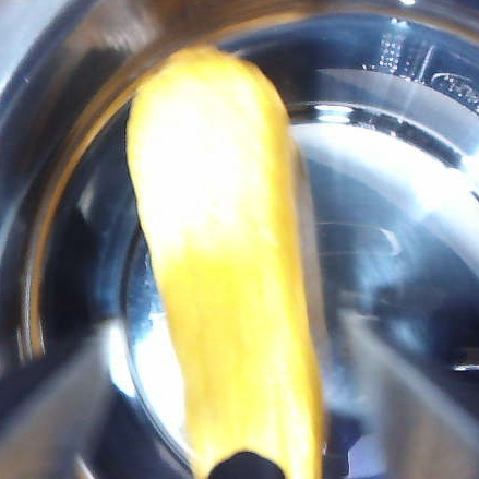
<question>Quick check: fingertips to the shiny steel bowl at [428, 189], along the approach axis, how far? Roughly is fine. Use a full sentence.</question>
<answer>For the fingertips to be even with the shiny steel bowl at [428, 189], the arm must advance 5 centimetres.</answer>
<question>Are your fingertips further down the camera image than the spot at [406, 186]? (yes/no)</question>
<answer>Yes.</answer>
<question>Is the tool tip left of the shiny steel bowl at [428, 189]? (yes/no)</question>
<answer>Yes</answer>
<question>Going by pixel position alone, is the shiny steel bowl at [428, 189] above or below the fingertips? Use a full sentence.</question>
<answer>In the camera image, the shiny steel bowl at [428, 189] is above the fingertips.</answer>
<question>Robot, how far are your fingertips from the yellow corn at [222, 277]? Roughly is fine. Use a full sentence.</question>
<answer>The yellow corn at [222, 277] sits 4 centimetres from the gripper's fingertips.</answer>
